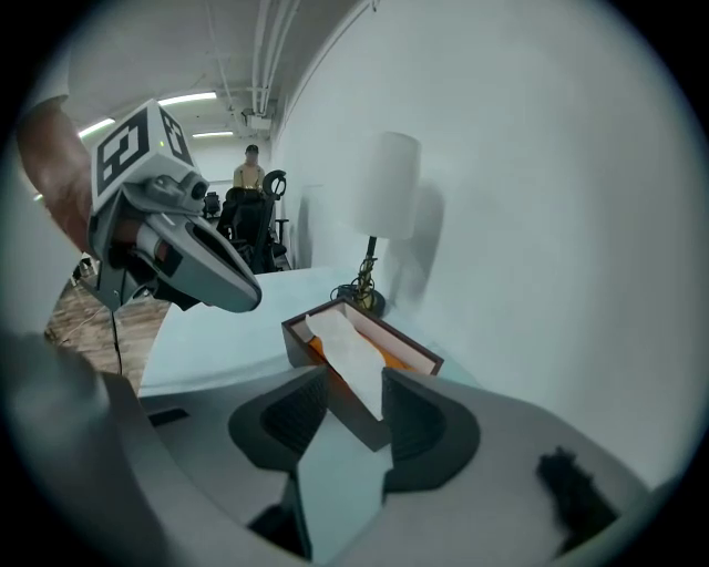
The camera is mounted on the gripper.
The camera is separated from the dark brown tissue box at (296,341) by 0.216 m.
The camera is separated from the white-shaded lamp at (381,195) by 0.252 m.
The camera is separated from the spot at (484,377) by 0.252 m.
The camera is separated from the spot at (327,207) by 0.809 m.
The camera is separated from the spot at (283,156) by 2.009 m.
The camera is separated from the spot at (305,189) by 1.139 m.
The distance between the lens and the spot at (454,392) is 0.063 m.
